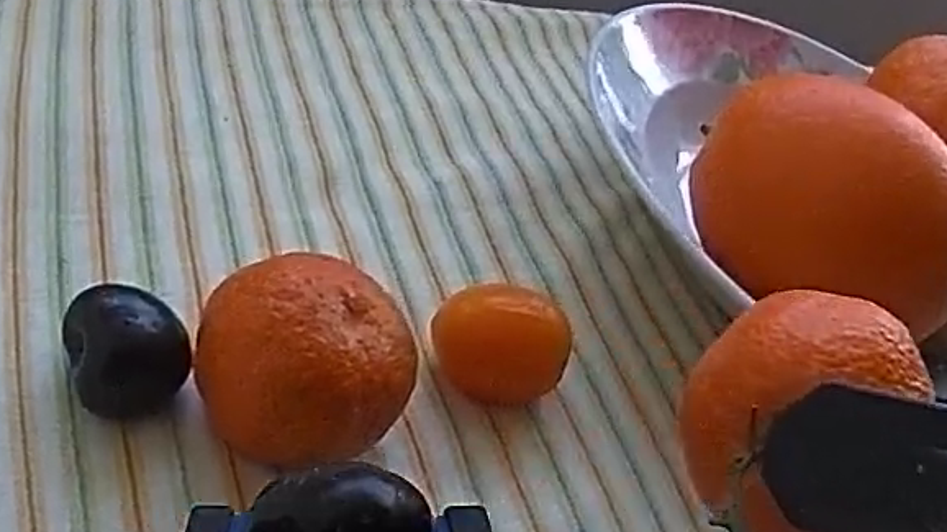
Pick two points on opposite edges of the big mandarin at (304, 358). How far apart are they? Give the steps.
Actual size ≈ 3.9 cm
Opposite edges: (195, 380), (412, 337)
Size in pixels = √((412 - 195)² + (380 - 337)²) = 221 px
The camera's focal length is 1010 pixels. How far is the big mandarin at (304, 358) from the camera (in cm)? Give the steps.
Distance = focal length × actual size / size in pixels = 1010 × 3.9 / 221 = 17.8 cm
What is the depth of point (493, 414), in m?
0.207
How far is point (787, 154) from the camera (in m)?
0.211
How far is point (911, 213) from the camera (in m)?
0.200
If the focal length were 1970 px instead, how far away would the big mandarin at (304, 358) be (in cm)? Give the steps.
Distance = focal length × actual size / size in pixels = 1970 × 3.9 / 221 = 34.8 cm
